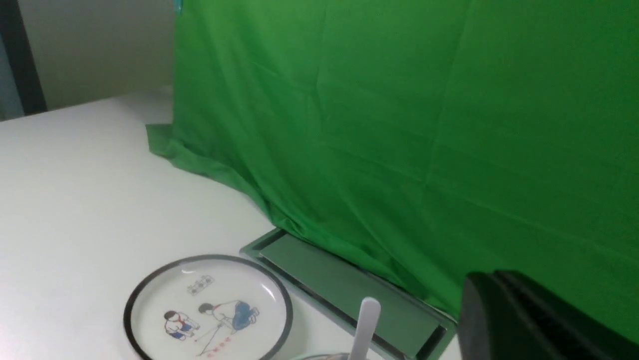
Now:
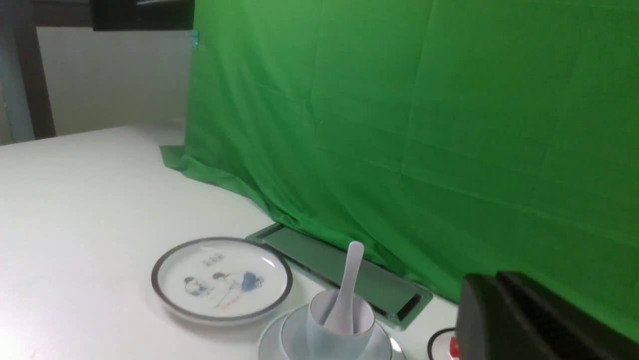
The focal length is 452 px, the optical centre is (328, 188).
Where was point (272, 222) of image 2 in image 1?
[272, 226]
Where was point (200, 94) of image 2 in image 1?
[187, 70]
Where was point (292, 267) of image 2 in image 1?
[293, 291]
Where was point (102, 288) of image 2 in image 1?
[65, 333]
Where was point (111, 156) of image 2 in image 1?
[89, 140]
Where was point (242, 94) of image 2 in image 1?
[235, 73]
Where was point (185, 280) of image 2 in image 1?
[166, 315]
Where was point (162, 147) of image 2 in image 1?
[149, 126]
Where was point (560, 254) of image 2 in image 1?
[622, 298]
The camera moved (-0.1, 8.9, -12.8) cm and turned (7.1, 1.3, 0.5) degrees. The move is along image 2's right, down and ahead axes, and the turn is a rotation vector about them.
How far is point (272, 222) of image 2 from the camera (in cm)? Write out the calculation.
Match in image 1: (272, 226)
Lens distortion: small
Corrected for the turn = (272, 226) rotated by (-7.1, -1.3, -0.5) degrees = (261, 284)
Shift in y = 284 - 222 = 62 px
Pixels from centre = 284 - 188 = 96 px
Depth = (focal length * move down - pixels from centre * move ahead) / shift = (452 * 8.9 - 96 * (-12.8)) / 62 = (4022.8 - (-1228.8)) / 62 = 5251.6 / 62 = 84.7 cm
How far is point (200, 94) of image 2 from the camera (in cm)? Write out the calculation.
Match in image 1: (187, 70)
Lens distortion: small
Corrected for the turn = (187, 70) rotated by (-7.1, -1.3, -0.5) degrees = (178, 129)
Shift in y = 129 - 94 = 35 px
Pixels from centre = 129 - 188 = -59 px
Depth = (focal length * move down - pixels from centre * move ahead) / shift = (452 * 8.9 - (-59) * (-12.8)) / 35 = (4022.8 - 755.2) / 35 = 3267.6 / 35 = 93.4 cm
